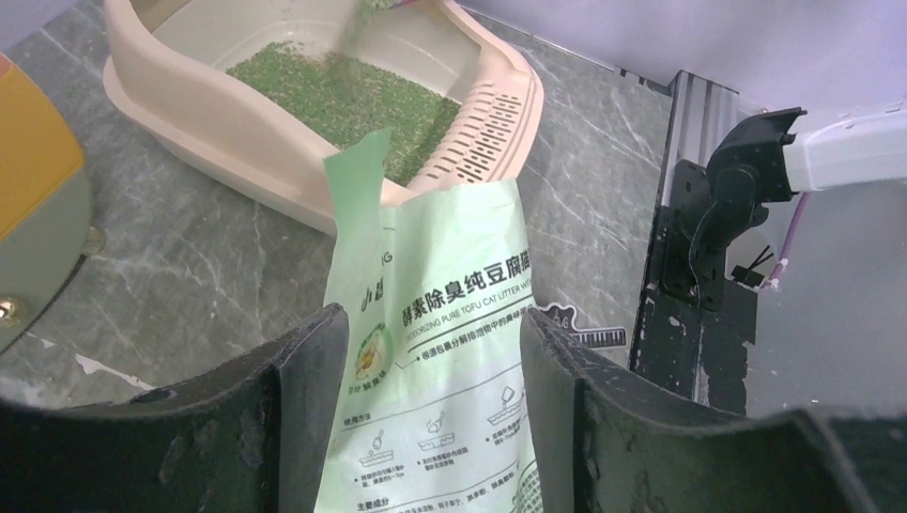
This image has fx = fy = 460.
Query: camera to the green printed litter bag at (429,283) distance pls
Answer in centimeters.
Result: The camera is 27.5 centimeters from the green printed litter bag.
Query: Ignoring left-right and up-down, how far ahead of the fingers along the tool axis is the beige plastic litter box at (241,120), in centimeters?
Result: It's 20.8 centimeters.
Query: distance left right from fingers to the green printed litter bag, in centimeters?
Result: 0.8 centimeters left.
